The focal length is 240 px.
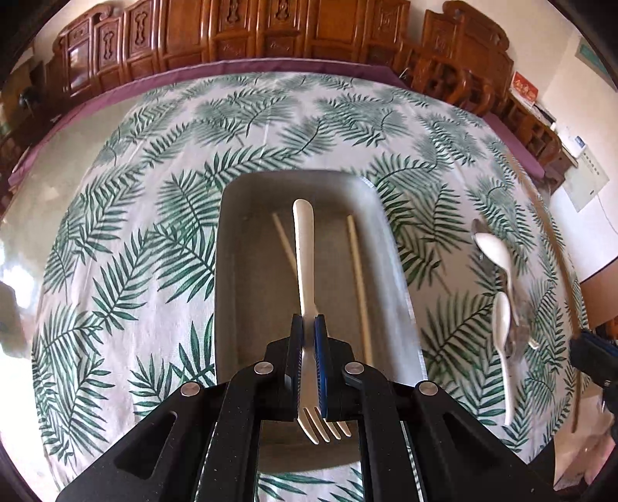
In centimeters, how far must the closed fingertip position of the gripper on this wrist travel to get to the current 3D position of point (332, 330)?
5.8

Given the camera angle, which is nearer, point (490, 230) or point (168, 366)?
point (168, 366)

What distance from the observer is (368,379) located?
7.3 cm

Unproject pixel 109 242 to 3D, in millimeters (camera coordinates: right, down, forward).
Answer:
(-218, -23, 192)

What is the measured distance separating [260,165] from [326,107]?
19.3 cm

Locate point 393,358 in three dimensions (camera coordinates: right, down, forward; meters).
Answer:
(0.065, 0.073, 0.163)

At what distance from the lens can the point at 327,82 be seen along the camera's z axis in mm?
404

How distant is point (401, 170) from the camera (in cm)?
28.5

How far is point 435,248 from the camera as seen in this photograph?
233mm

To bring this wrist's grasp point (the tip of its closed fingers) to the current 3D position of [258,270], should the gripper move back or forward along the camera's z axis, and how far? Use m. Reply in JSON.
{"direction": "forward", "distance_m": 0.066}

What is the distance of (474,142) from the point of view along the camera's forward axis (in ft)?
1.27

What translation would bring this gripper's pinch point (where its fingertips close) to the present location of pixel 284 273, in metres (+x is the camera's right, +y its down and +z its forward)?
(-0.020, -0.026, 0.067)

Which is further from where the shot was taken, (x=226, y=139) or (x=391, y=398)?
(x=226, y=139)

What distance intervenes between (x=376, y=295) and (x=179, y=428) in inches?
7.04

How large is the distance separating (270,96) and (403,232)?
33.2 cm

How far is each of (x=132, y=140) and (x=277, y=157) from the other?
26.2 centimetres

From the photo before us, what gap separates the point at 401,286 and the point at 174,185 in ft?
0.83

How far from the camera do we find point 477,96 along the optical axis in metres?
0.54

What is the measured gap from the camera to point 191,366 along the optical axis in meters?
0.16

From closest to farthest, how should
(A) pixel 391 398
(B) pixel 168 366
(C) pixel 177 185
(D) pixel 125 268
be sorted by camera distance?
(A) pixel 391 398
(B) pixel 168 366
(D) pixel 125 268
(C) pixel 177 185

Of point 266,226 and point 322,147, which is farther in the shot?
point 322,147

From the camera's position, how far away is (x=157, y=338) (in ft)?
0.53

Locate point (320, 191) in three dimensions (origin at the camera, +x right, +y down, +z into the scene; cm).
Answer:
(1.0, -6.3, 20.5)

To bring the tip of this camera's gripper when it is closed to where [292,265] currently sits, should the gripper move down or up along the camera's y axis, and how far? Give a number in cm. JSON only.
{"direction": "up", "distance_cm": 3.3}

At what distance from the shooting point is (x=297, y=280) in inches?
7.74

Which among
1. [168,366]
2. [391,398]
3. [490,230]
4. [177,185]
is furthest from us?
[490,230]

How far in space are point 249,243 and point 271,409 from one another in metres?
0.16
